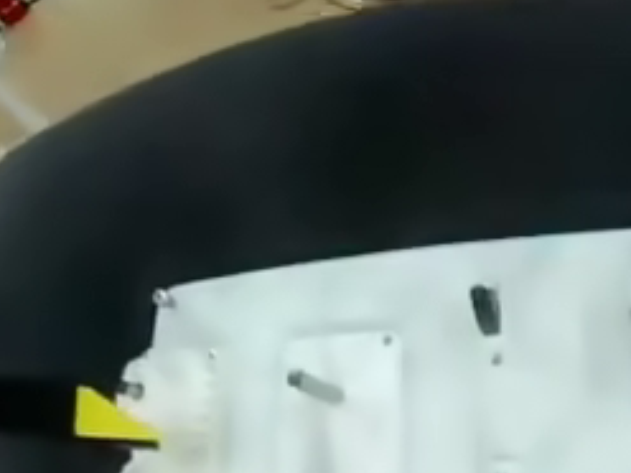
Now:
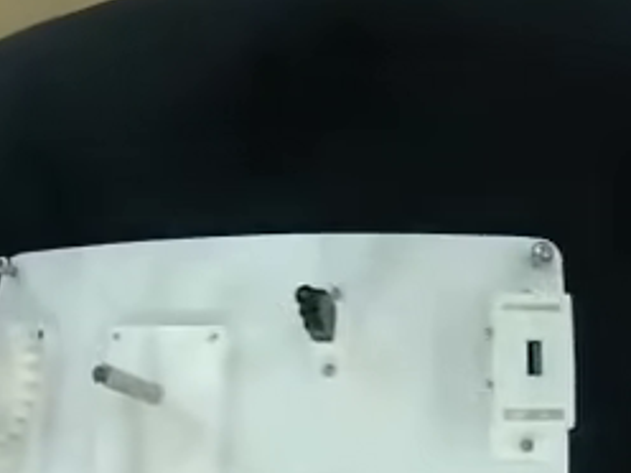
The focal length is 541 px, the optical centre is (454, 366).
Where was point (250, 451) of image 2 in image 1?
[431, 437]
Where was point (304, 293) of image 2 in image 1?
[477, 293]
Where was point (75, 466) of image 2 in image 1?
[257, 469]
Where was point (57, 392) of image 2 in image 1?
[235, 405]
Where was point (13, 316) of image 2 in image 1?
[179, 342]
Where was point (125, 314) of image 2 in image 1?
[297, 328]
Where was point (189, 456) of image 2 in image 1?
[373, 447]
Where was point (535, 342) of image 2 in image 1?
out of view
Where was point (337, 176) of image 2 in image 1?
[476, 191]
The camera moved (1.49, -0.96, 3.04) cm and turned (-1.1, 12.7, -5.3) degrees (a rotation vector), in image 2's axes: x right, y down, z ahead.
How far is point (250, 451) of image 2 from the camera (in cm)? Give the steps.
Match in image 1: (431, 437)
Lens distortion: too large to triangulate
Estimated depth ≈ 19.8 cm
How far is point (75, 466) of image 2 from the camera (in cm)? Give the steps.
Match in image 1: (257, 469)
Lens distortion: too large to triangulate
Estimated depth ≈ 19.4 cm
